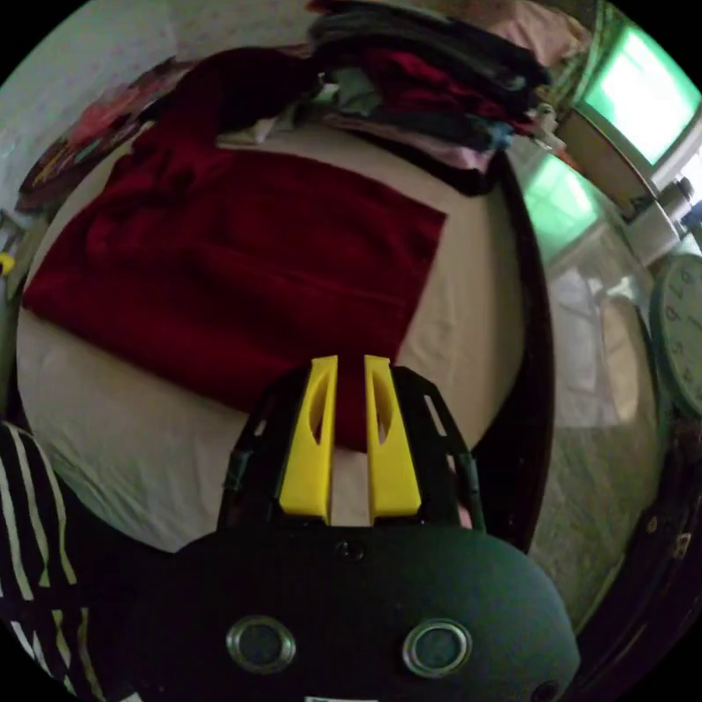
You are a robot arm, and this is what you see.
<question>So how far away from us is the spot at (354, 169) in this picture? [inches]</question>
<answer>Approximately 17in.</answer>
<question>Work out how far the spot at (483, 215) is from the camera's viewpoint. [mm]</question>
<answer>Approximately 419mm.</answer>
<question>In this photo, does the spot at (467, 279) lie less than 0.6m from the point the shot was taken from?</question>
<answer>Yes.</answer>
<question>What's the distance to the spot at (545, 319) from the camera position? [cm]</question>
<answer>Approximately 30cm.</answer>
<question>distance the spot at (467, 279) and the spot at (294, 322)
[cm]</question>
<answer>Approximately 27cm.</answer>
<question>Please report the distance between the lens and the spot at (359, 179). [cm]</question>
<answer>Approximately 39cm.</answer>
